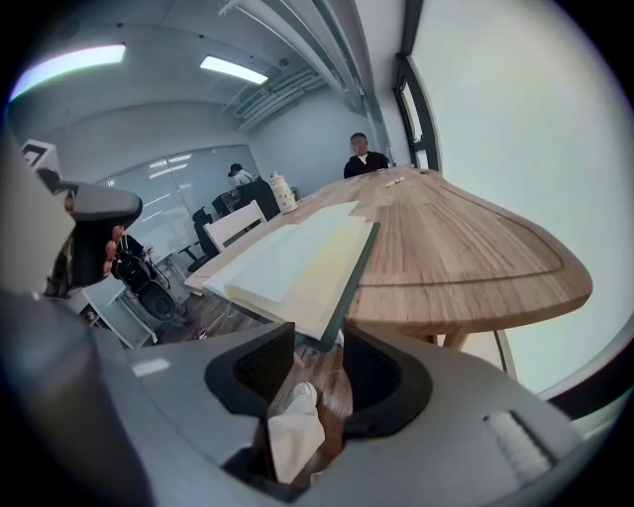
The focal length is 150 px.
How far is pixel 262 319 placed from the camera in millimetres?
136

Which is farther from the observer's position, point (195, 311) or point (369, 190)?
point (195, 311)

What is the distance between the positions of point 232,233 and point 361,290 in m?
0.706

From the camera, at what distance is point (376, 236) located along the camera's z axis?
0.682ft

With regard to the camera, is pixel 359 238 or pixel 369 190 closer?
pixel 359 238

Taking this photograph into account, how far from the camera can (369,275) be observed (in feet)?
0.476

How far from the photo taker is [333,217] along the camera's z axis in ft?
0.768

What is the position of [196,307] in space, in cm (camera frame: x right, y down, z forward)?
(-167.6, 77.8, 162.8)

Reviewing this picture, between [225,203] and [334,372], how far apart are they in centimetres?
282.8

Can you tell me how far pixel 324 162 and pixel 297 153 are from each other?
2.316 feet

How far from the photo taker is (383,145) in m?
2.157

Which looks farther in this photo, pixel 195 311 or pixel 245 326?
pixel 195 311

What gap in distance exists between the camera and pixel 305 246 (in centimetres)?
19.6

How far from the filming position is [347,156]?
2849 millimetres

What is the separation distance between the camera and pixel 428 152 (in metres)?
1.014

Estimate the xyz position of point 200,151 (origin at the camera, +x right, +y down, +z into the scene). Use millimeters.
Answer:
(-2405, -2029, 2204)

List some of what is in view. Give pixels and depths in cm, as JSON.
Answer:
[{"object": "notebook", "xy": [298, 262], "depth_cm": 16.9}]

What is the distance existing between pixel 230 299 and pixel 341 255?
152 millimetres
